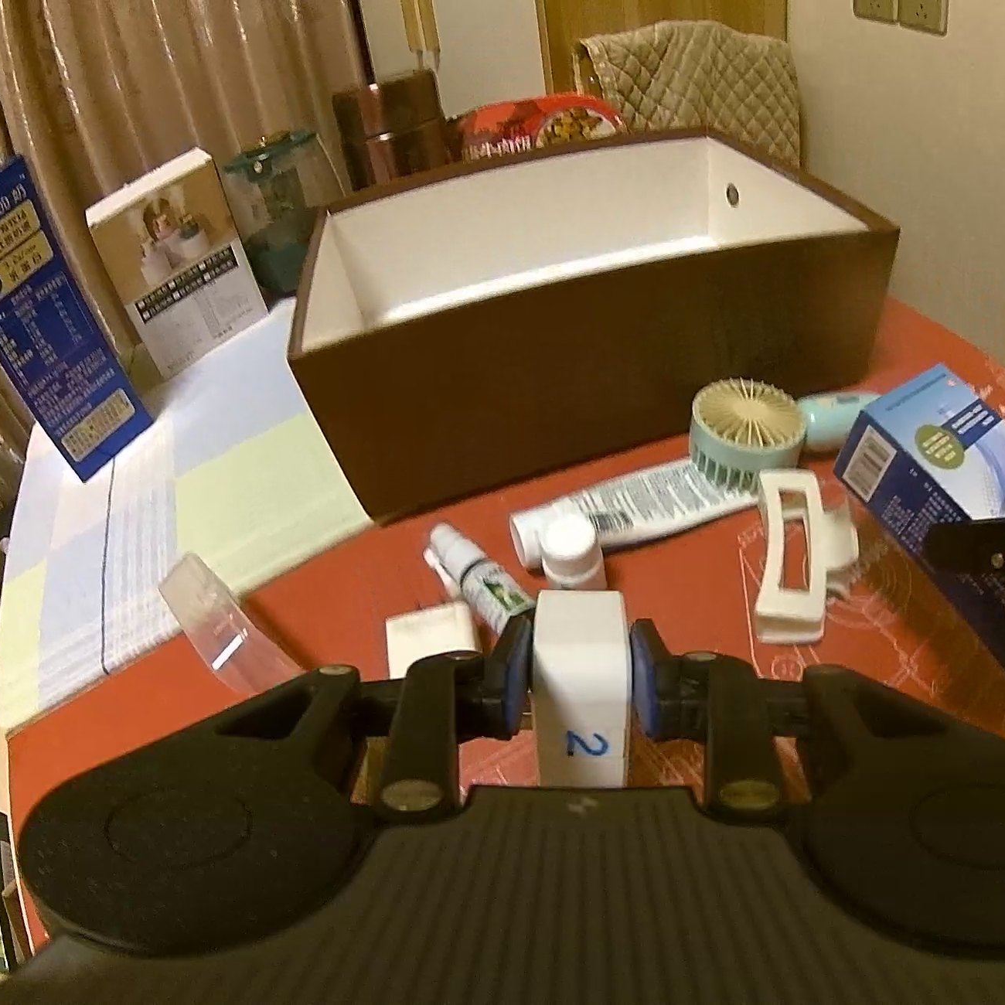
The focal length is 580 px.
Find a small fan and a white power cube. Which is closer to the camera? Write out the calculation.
Small fan: at (746, 430), depth ≈ 29.2 cm
White power cube: at (583, 661), depth ≈ 12.9 cm
Comparison: 12.9 < 29.2
Closer to the camera: white power cube
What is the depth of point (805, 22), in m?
0.694
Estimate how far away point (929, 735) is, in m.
0.068
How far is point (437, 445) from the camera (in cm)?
29.2
